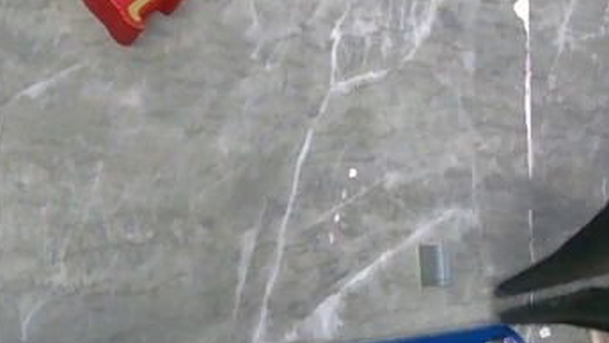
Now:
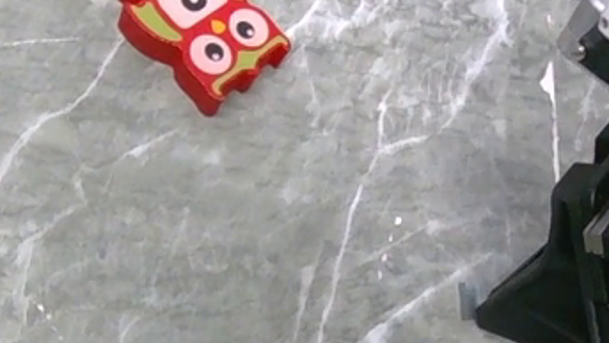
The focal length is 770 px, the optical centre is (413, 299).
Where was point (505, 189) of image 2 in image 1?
[472, 133]
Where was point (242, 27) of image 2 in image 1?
out of view
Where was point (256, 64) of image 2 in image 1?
out of view
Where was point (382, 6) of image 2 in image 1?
out of view
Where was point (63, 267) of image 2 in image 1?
out of view
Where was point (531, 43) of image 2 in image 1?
out of view
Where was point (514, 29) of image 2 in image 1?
out of view
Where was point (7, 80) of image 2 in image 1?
out of view
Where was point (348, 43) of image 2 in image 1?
out of view
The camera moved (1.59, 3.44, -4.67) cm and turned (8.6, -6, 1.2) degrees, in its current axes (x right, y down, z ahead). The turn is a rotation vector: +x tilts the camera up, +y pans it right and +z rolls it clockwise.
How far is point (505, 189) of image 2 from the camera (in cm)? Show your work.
Same point in image 1: (472, 133)
Lens distortion: small
Without the rotation = (472, 133) rotated by (-8.6, 6, -1.2) degrees = (550, 248)
Parallax in y = 248 - 189 = 59 px
Pixels from centre = 248 - 299 = -51 px
Depth = (focal length * move down - pixels from centre * move ahead) / parallax = (770 * 3.44 - (-51) * (-4.67)) / 59 = (2648.8 - 238.17) / 59 = 2410.63 / 59 = 40.9 cm
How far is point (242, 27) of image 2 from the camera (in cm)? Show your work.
Same point in image 1: out of view, so can't triangulate
Depth by eye ≈ 33.4 cm
